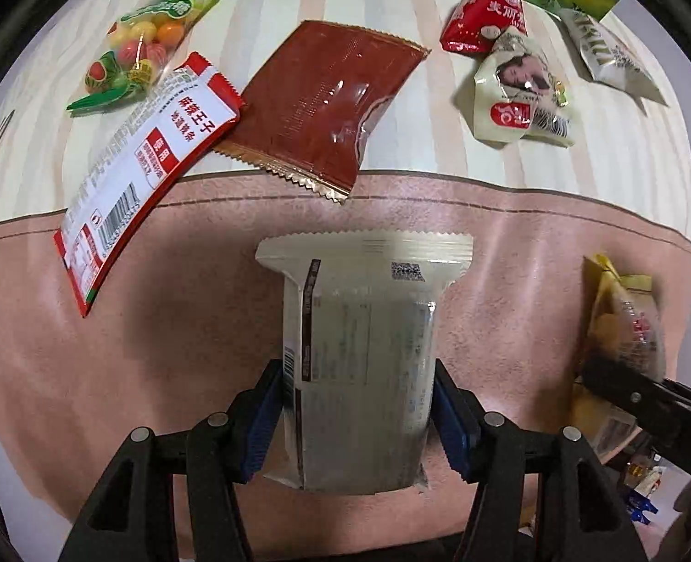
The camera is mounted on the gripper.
So how far away from us is the surface at (466, 446) in this picture (inches)? 2.5 inches
So how far away from us is the surface at (423, 433) in this picture (inches)? 3.6 inches
So how far away from us is the surface at (215, 445) in this picture (inches)? 2.5 inches
So how far away from us is the surface at (352, 278) in this picture (inches)? 3.5 inches
So how far away from us is the surface at (521, 223) in this picture (inches)? 5.0 inches
